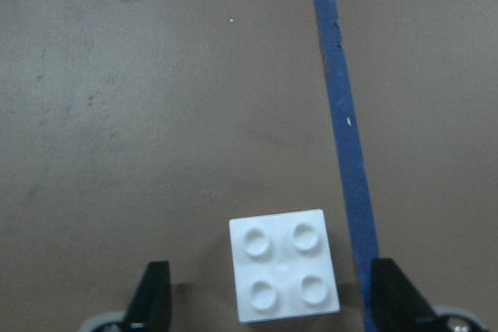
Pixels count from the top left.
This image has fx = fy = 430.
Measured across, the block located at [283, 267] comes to 3.1 centimetres.
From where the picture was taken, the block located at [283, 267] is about 13.5 centimetres away.
